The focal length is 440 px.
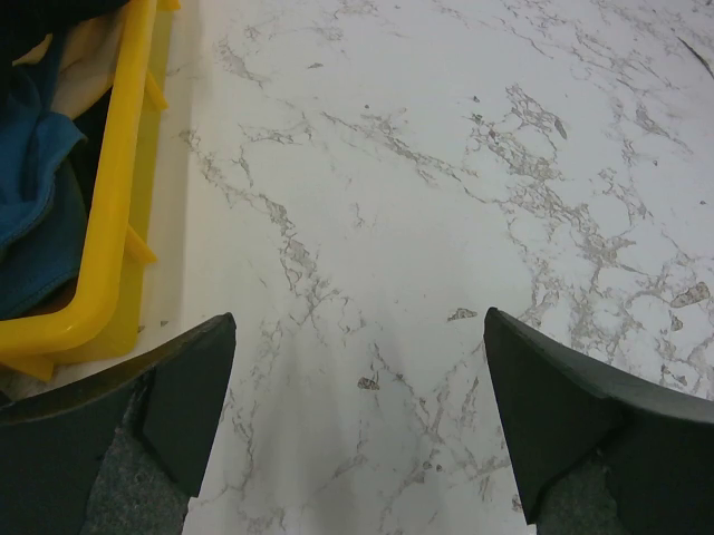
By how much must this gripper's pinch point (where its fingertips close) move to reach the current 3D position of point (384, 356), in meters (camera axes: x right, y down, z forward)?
(0.012, 0.025, 0.072)

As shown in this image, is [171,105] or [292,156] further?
[171,105]

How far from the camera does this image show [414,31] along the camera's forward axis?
35.9cm

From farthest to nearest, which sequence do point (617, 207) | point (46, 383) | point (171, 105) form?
point (171, 105) → point (617, 207) → point (46, 383)

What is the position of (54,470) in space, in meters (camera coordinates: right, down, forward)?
(-0.045, 0.029, 0.063)

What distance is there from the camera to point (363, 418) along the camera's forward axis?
0.206 metres

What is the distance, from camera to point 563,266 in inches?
9.67

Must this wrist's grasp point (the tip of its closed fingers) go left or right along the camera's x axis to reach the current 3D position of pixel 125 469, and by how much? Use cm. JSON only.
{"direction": "left", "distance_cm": 4.3}

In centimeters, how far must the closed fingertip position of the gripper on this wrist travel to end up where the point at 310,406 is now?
8.0

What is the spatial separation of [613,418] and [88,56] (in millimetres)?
327

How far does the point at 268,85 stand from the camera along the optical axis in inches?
12.89

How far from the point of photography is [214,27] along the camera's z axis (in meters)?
0.365

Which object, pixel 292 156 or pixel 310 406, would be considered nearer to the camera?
pixel 310 406

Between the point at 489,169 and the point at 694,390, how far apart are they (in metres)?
0.164

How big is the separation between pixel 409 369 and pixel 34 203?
0.599ft

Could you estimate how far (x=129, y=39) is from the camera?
0.257 m

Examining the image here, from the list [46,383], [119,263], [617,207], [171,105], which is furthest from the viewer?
[171,105]

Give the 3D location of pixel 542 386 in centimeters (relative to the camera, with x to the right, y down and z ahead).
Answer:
(4.3, 2.8, 10.3)

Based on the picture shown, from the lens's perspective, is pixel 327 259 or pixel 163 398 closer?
pixel 163 398

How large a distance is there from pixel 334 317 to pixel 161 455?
0.141 meters

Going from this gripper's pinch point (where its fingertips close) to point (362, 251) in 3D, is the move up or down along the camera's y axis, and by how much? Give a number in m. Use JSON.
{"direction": "up", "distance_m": 0.029}

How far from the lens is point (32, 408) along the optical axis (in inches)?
2.88

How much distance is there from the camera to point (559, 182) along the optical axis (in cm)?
27.7

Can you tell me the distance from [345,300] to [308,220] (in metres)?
0.059

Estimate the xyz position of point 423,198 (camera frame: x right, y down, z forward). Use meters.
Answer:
(0.037, -0.043, 0.271)

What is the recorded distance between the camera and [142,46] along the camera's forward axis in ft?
0.843

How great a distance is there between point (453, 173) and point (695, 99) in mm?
196
